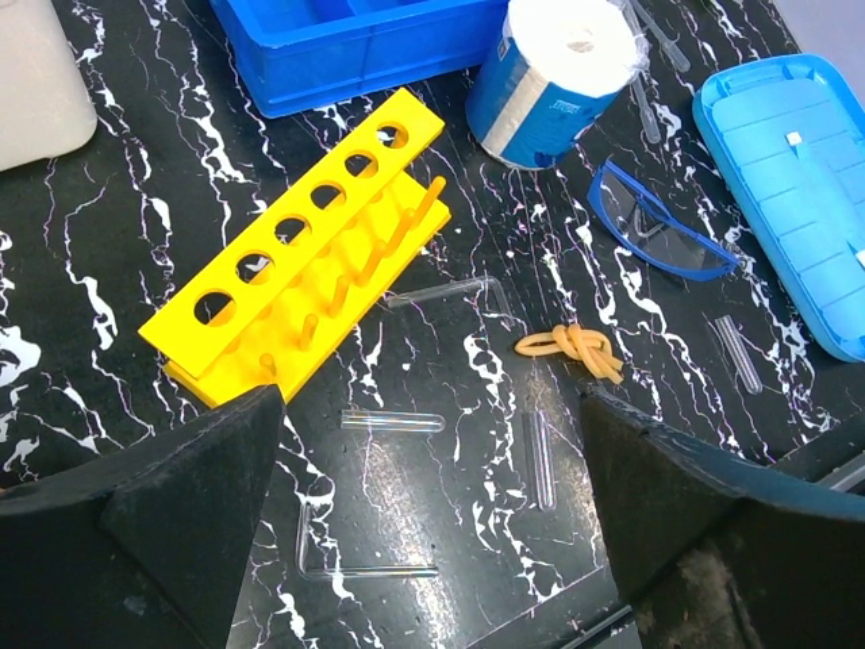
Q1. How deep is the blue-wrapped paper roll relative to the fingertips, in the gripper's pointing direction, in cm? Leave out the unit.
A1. 32.5

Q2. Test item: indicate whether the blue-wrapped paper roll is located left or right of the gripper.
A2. right

